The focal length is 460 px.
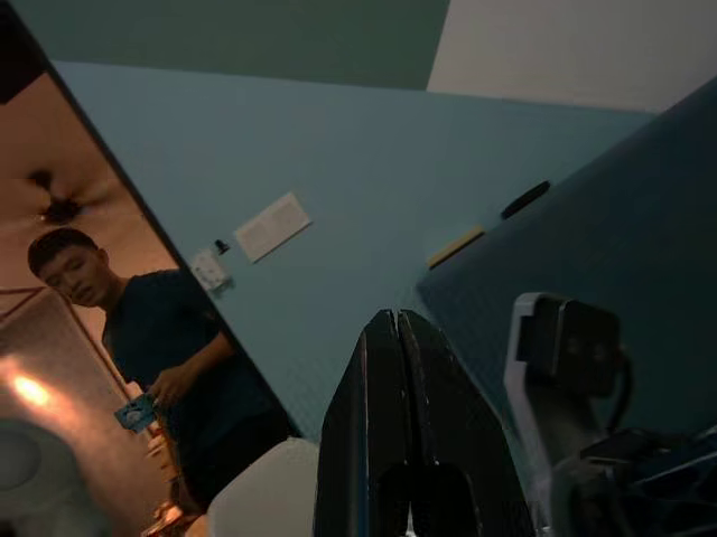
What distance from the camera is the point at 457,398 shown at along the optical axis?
0.077 meters

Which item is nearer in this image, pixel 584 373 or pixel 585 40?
pixel 584 373

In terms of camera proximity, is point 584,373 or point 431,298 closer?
point 584,373

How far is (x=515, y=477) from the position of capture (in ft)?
0.224

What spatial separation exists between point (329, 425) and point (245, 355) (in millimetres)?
1014

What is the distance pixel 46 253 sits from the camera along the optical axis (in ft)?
3.629

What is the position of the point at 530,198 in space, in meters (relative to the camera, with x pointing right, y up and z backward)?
(0.361, 0.144, -0.935)

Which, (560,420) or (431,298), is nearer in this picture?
(560,420)

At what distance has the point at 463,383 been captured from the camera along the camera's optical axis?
81mm

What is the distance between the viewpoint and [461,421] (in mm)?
73

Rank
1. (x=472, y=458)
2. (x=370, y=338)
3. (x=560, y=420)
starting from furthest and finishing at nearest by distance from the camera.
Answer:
(x=560, y=420), (x=370, y=338), (x=472, y=458)

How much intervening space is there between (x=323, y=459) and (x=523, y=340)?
17.3 centimetres

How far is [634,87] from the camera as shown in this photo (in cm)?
87.3

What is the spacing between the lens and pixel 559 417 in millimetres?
208

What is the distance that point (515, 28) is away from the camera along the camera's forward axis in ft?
2.922

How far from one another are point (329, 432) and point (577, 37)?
1023 mm

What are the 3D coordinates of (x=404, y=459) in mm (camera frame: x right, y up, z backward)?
(7, -28, -67)

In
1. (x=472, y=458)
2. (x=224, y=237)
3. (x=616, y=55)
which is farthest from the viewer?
(x=224, y=237)

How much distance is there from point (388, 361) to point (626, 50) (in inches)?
40.44

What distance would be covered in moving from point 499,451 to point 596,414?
0.176 meters

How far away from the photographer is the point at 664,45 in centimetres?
85.0

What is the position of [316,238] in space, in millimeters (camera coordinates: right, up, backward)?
(-86, 64, -1006)

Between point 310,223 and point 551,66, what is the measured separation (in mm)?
581
